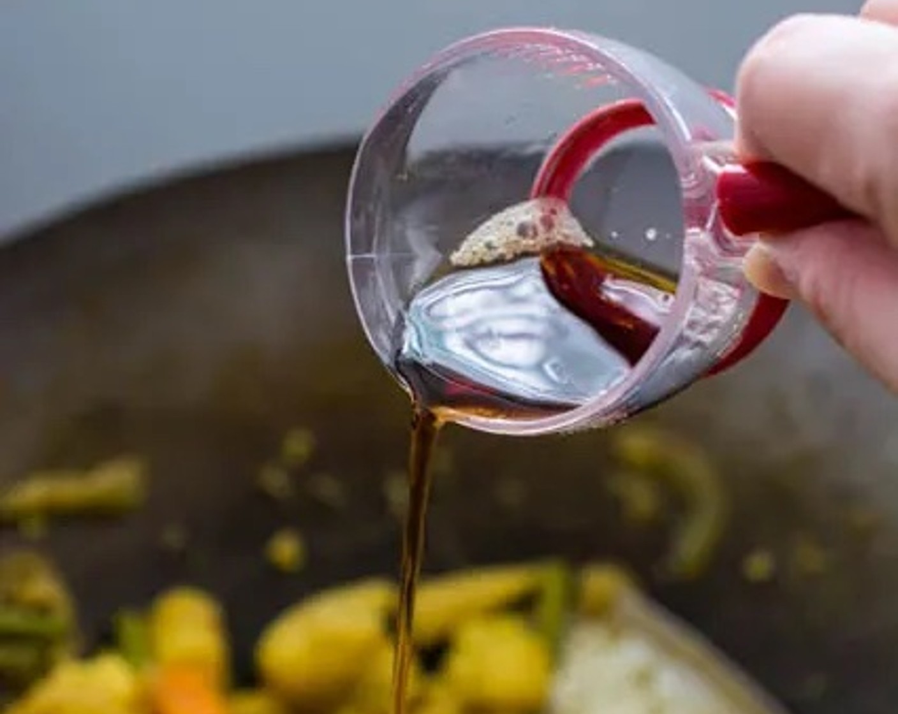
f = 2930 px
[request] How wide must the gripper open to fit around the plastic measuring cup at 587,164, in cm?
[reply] Maybe 5.2 cm.
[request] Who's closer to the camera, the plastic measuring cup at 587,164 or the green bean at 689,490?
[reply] The nearer one is the plastic measuring cup.
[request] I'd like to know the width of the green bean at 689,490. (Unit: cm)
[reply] Around 0.8 cm across.
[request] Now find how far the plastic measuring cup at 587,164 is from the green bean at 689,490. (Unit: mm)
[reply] Estimated: 184 mm.
